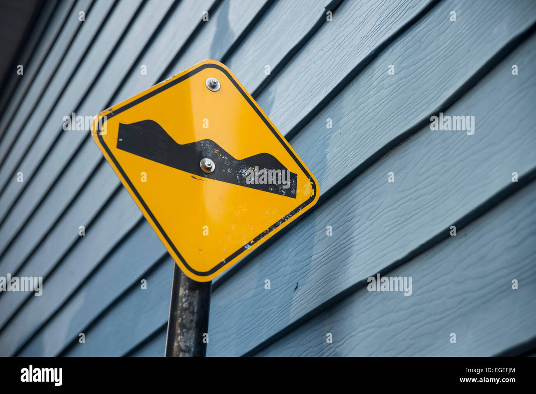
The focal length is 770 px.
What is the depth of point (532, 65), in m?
1.443
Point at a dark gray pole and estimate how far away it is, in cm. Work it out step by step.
Location: (188, 316)
Endpoints: (185, 356), (190, 279)
Size in the image = √((190 - 185)² + (356 - 279)²) = 77 px
True size ≈ 14.0 cm
Distance = focal length × true size / size in the image = 770 × 14.0 / 77 = 140.0 cm
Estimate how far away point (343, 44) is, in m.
1.932
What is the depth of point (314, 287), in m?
1.834
